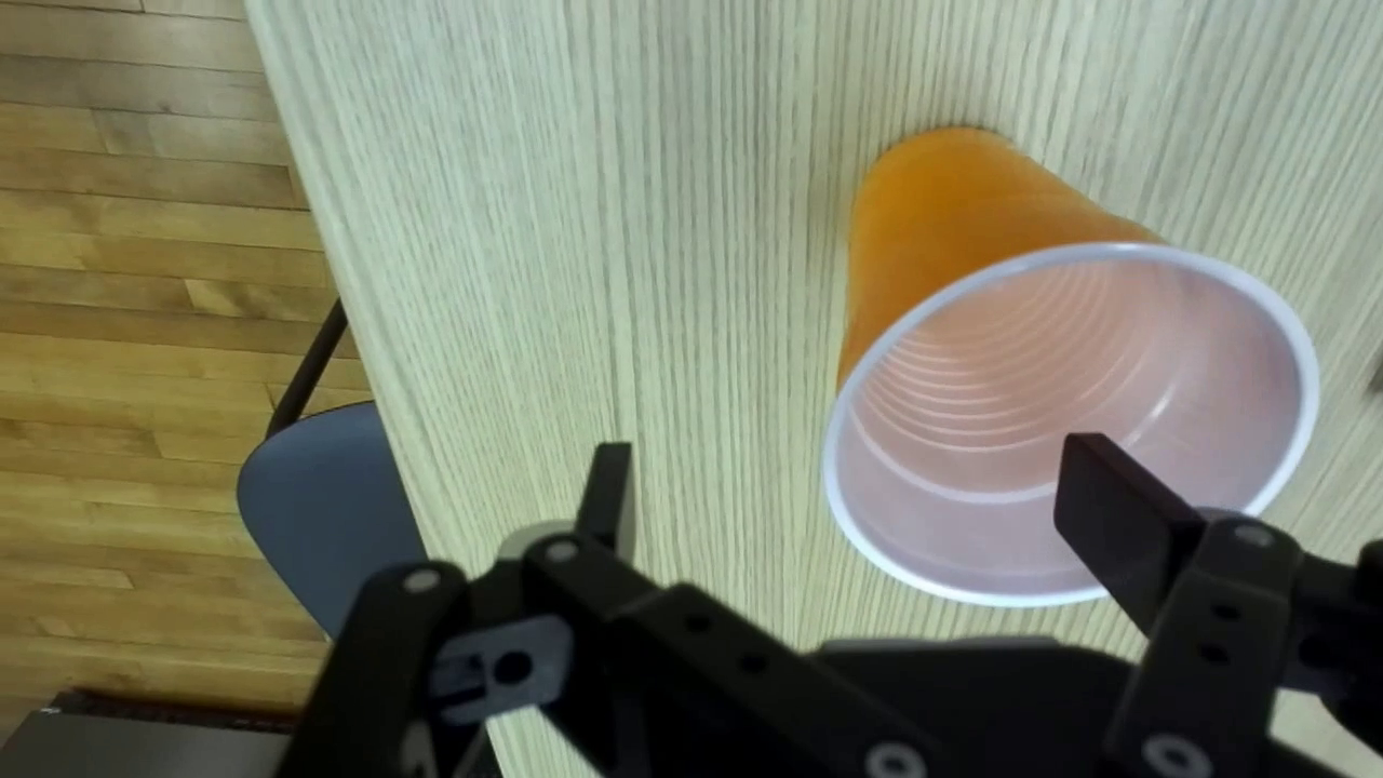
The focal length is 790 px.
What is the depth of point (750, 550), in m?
0.343
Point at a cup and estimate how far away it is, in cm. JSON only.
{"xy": [1044, 327], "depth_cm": 21.7}
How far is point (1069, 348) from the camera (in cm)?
20.7
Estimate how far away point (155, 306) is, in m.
1.185
